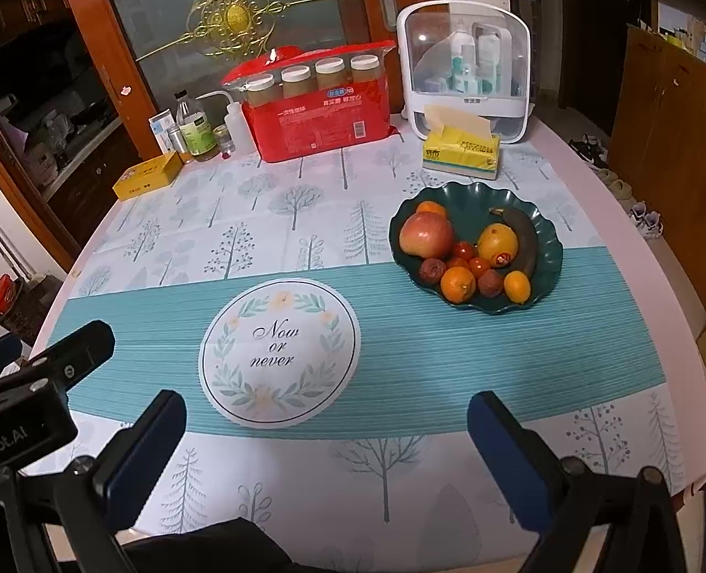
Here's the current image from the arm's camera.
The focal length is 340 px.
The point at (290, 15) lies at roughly 23 inches from the camera.
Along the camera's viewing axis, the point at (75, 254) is 44 inches out.
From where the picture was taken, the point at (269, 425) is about 13 inches away.
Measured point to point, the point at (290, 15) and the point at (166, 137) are 18 inches apart.
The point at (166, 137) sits 29 inches from the camera.
